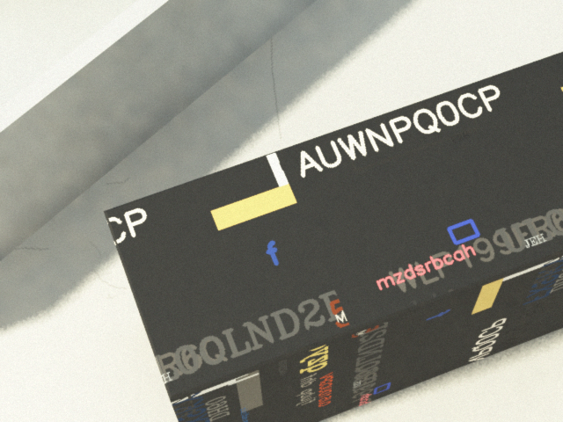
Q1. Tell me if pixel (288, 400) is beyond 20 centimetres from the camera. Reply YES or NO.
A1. YES.

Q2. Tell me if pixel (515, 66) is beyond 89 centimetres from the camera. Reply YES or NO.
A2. NO.

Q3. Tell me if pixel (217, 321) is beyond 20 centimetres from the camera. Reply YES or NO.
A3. YES.

